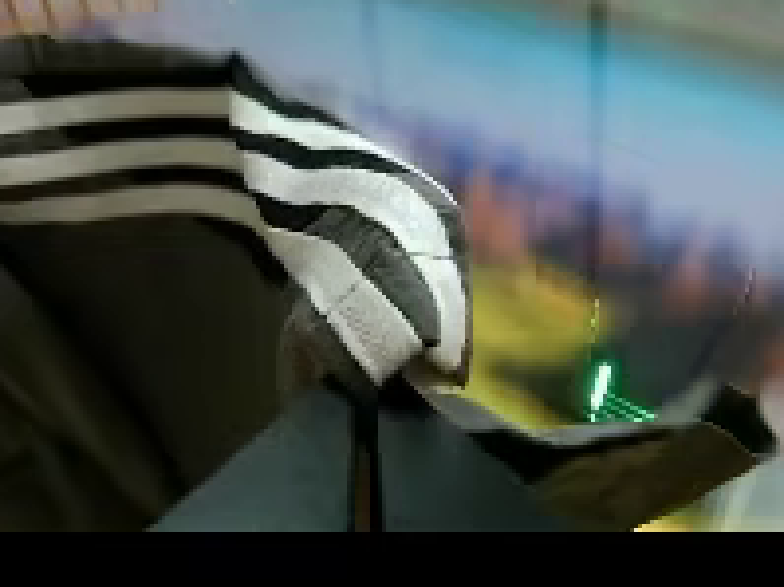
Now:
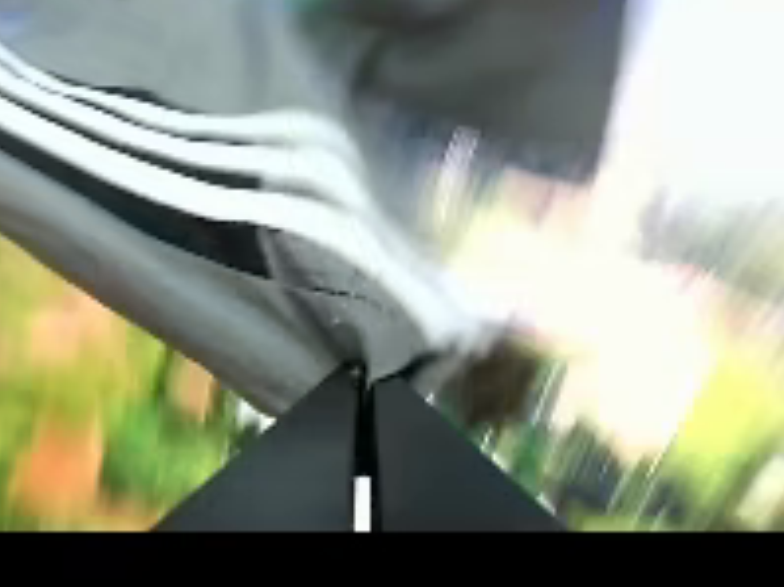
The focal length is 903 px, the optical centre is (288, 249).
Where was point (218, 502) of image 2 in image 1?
on the gripper
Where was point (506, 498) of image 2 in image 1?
on the gripper
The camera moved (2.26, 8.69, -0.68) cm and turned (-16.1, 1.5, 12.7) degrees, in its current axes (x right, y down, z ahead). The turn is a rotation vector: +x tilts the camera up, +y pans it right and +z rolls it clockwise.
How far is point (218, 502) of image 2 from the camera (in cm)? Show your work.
In image 1: it moves with the camera, so can't triangulate
Estimated depth ≈ 10.9 cm
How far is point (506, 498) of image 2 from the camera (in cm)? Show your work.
In image 1: it moves with the camera, so can't triangulate
Estimated depth ≈ 11.0 cm
